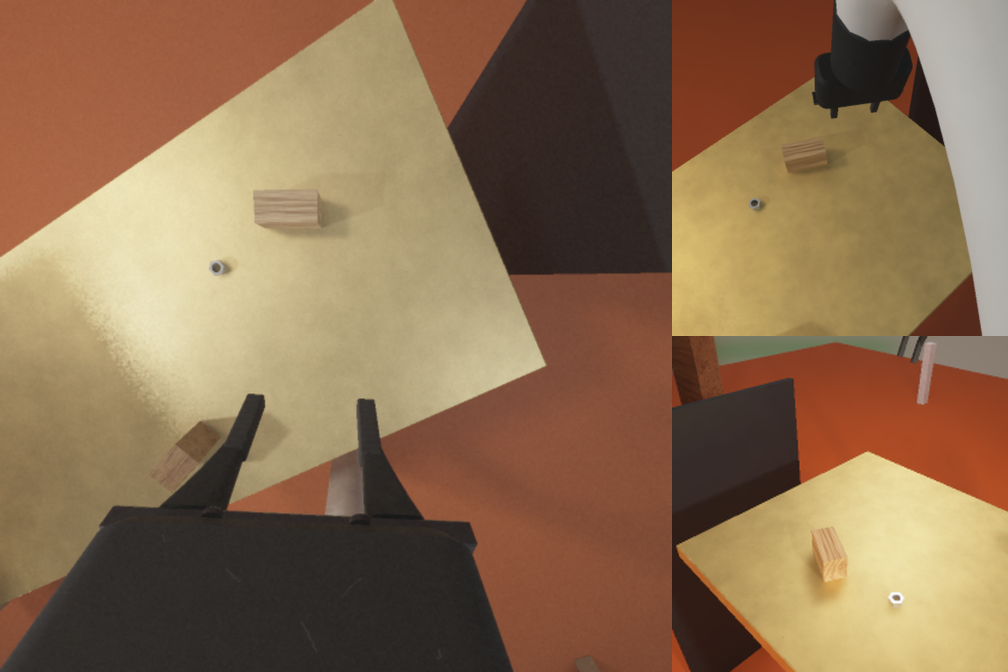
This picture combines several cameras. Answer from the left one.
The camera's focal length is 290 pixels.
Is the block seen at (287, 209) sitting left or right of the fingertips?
I'd say left.

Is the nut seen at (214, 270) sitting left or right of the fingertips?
I'd say left.

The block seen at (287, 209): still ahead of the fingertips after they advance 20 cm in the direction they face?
Yes.

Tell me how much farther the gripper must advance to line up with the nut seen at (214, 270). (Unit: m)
The nut seen at (214, 270): 0.30 m.

